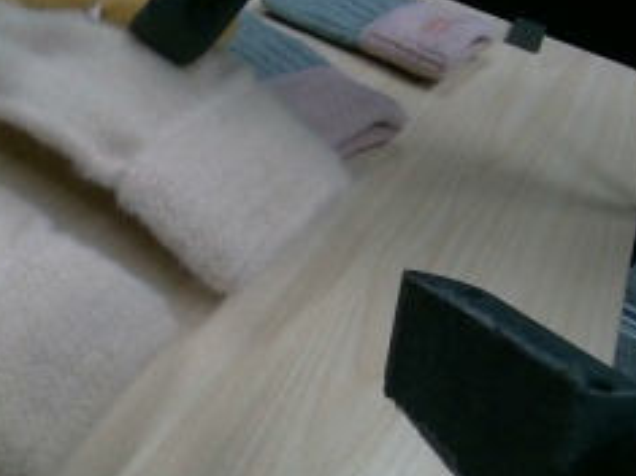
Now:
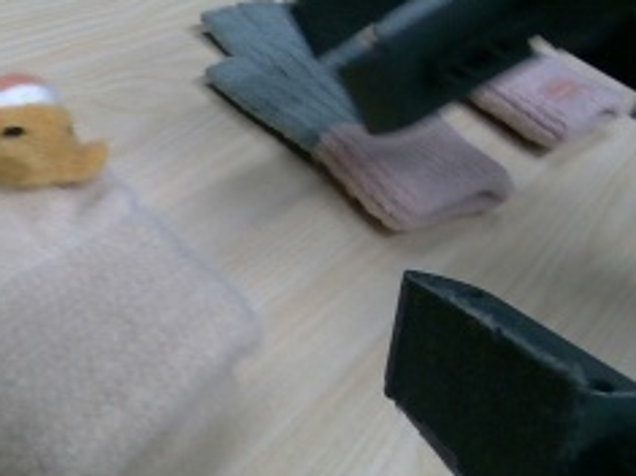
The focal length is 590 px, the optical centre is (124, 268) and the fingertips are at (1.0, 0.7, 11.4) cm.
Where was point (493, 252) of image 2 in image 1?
[400, 176]
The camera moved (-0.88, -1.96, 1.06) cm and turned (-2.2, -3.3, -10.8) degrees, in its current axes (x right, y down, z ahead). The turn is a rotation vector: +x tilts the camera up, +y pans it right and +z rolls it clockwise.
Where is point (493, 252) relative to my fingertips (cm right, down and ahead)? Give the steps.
Match in image 1: (400, 176)
Lens distortion: small
Without the rotation = (400, 176) rotated by (2.2, 3.3, 10.8) degrees = (459, 208)
Disparity in y = 208 - 252 = -44 px
Pixels from centre = 208 - 268 = -60 px
Depth = (focal length * move down - pixels from centre * move ahead) / disparity = (590 * (-1.96) - (-60) * 1.06) / (-44) = (-1156.4 - (-63.6)) / (-44) = -1092.8 / (-44) = 24.8 cm
Right of the camera ≈ 15.7 cm
Down from the camera ≈ -0.7 cm
From the fingertips = (right, down, depth) - fingertips = (15.7, -0.7, 24.8) - (1.0, 0.7, 11.4) = (14.7, -1.4, 13.4) cm
Between the fingers? no
